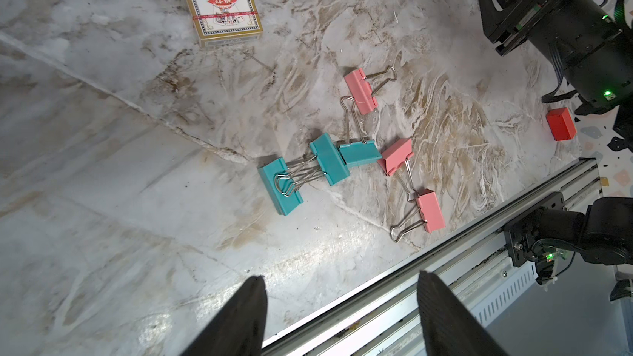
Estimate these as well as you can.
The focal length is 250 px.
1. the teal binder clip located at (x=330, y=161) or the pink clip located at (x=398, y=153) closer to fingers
the teal binder clip
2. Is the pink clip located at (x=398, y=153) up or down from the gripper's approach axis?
down
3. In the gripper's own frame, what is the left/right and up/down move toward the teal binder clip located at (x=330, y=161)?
left by 1.3 cm and down by 5.3 cm
